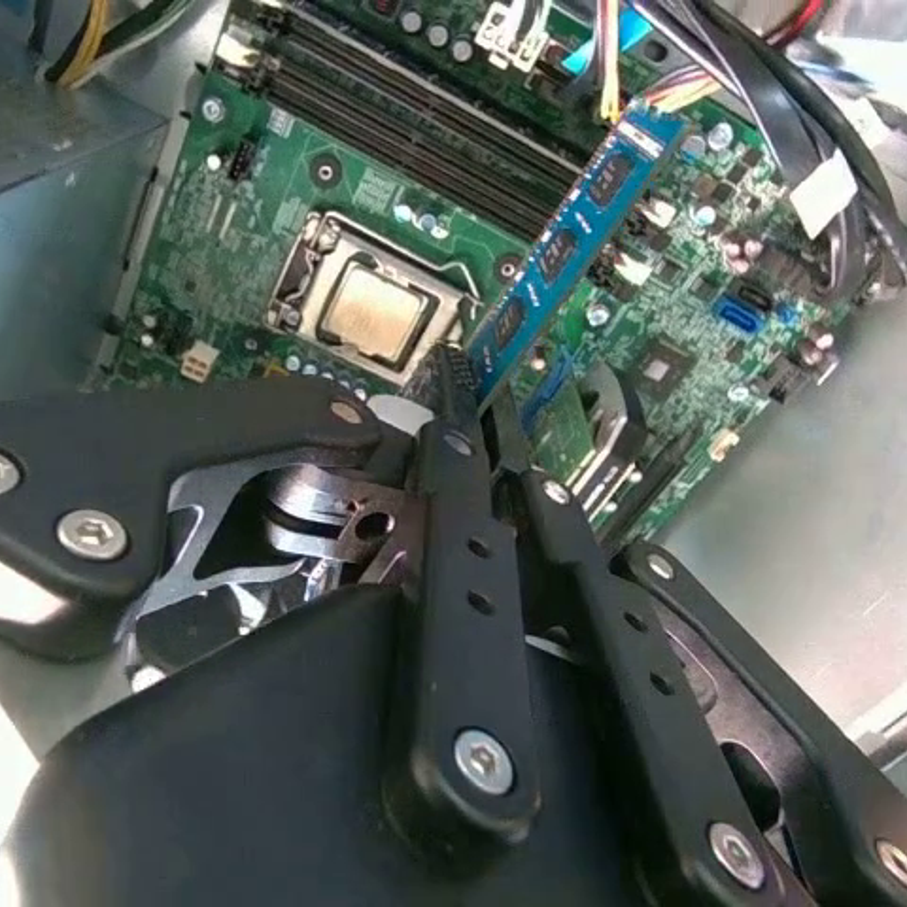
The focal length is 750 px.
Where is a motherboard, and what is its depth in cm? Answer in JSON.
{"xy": [376, 165], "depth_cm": 26.4}
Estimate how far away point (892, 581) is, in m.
0.22
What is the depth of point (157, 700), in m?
0.07
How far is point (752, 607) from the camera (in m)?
0.27
